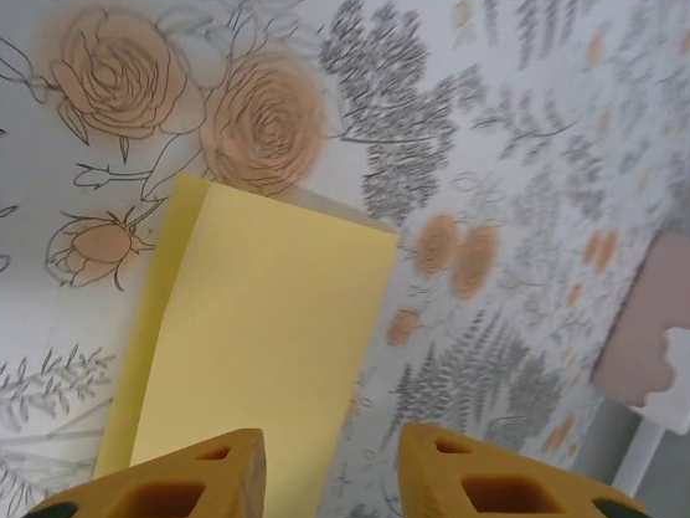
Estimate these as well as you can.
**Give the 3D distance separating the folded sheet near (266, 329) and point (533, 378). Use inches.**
They're about 11.9 in apart.

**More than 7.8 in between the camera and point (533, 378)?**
yes

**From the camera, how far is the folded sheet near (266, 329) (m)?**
About 0.142 m from the camera.

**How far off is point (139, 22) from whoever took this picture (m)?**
Its depth is about 0.104 m.

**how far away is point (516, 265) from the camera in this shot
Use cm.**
28.8 cm or so.

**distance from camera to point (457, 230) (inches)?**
I'd say 8.9 in.

